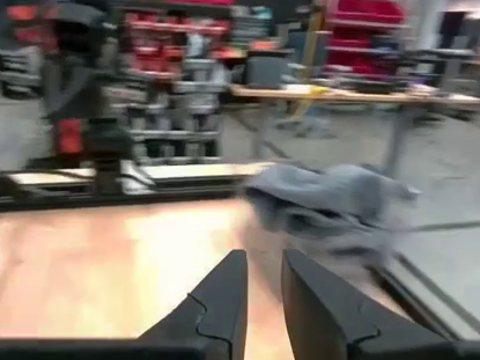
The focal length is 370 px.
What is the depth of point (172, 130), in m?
2.308
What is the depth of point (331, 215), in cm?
44.9
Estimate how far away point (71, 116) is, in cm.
42.7
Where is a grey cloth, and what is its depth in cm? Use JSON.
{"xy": [317, 205], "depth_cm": 43.3}
